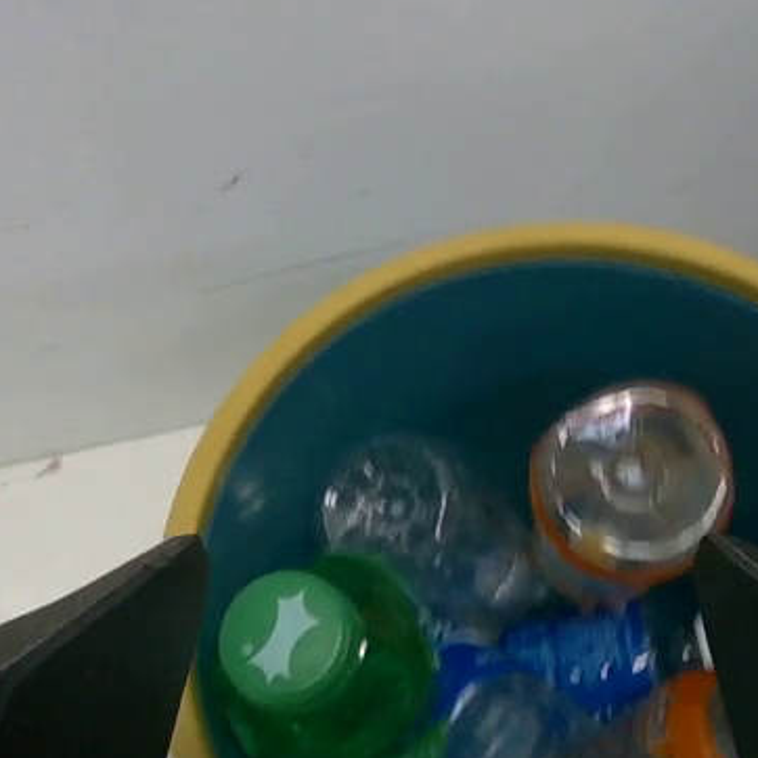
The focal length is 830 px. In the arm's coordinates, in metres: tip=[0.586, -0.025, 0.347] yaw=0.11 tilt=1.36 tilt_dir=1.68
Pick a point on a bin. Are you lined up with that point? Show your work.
Bin: pixel (463, 344)
Spot straight below the gripper: (445, 728)
Offset right in the picture ≈ 0.007 m
Offset up in the picture ≈ 0.132 m
Picture right, in the arm's axes = (cos(yaw), sin(yaw)) = (cos(0.11), sin(0.11)) = (0.994, 0.110)
Picture up, in the arm's axes = (-sin(yaw), cos(yaw)) = (-0.110, 0.994)
Move = offset right × picture right + offset up × picture up = 0.007 × (0.994, 0.110) + 0.132 × (-0.110, 0.994) = (-0.008, 0.132) m
Goal = tip + move = (0.586, -0.025) + (-0.008, 0.132) = (0.578, 0.107) m
Distance to move = √((-0.008)² + 0.132²) = 0.132 m
Lined up (within 0.02 m)? 0.132 ≥ 0.02, so no
